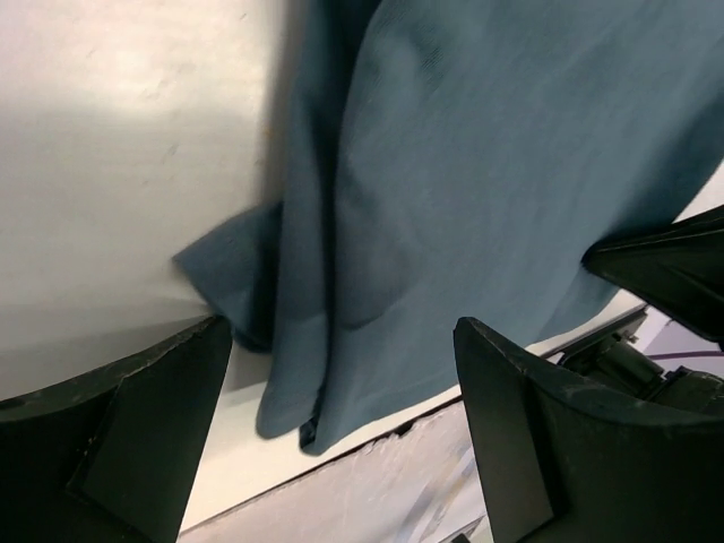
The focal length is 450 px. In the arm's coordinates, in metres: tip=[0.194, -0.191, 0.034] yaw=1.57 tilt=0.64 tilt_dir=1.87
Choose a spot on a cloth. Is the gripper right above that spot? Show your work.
Cloth: at (476, 140)
Spot straight below the gripper: (336, 324)
Error right in the picture ≈ 0.059 m
Error up in the picture ≈ 0.049 m
Picture right, in the arm's axes = (cos(yaw), sin(yaw)) = (cos(1.57), sin(1.57)) = (0.001, 1.000)
Picture up, in the arm's axes = (-sin(yaw), cos(yaw)) = (-1.000, 0.001)
Move = error right × picture right + error up × picture up = 0.059 × (0.001, 1.000) + 0.049 × (-1.000, 0.001) = (-0.049, 0.059) m
New position = tip + move = (0.194, -0.191) + (-0.049, 0.059) = (0.145, -0.132) m
Distance to move = √((-0.049)² + 0.059²) = 0.077 m
Lined up (within 0.02 m)? 0.077 ≥ 0.02, so no
